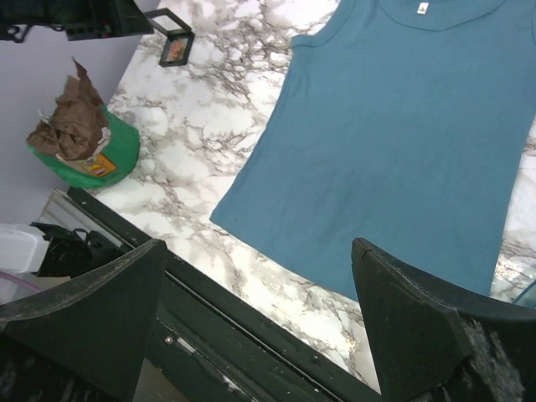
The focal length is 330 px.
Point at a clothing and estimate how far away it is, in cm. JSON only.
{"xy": [391, 142], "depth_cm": 42.5}
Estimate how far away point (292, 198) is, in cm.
47.0
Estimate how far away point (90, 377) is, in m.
0.09
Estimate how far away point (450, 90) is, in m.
0.41
